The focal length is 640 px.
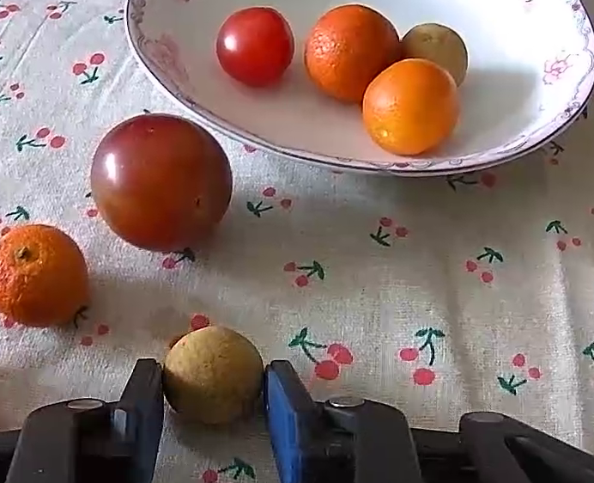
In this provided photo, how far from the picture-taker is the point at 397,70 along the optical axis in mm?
204

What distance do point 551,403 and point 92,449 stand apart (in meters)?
0.134

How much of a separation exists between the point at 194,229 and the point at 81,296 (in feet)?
0.127

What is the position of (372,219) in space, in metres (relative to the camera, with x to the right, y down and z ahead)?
(0.025, -0.007, 0.209)

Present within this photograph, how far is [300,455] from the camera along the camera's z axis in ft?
0.320

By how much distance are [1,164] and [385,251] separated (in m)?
0.141

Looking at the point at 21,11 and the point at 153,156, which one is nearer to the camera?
the point at 153,156

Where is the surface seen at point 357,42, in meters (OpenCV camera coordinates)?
(0.022, -0.067, 0.210)

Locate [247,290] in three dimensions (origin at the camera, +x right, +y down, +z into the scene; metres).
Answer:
(-0.015, 0.015, 0.192)

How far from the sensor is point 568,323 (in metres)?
0.187

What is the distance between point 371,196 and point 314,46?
5.5cm

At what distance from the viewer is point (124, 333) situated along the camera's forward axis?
0.181 m

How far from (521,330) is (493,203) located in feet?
0.162

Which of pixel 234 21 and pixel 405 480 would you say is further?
pixel 234 21

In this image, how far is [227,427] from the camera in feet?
0.542

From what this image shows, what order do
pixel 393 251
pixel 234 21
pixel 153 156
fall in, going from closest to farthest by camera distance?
1. pixel 153 156
2. pixel 393 251
3. pixel 234 21

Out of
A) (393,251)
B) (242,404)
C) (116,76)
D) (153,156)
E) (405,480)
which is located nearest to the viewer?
(405,480)

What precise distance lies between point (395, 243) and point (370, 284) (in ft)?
0.059

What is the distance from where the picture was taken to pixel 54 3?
0.271m

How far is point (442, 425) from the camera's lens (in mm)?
168

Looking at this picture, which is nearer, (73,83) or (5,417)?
(5,417)

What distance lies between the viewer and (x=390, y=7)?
27.2cm

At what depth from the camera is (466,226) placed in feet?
0.685
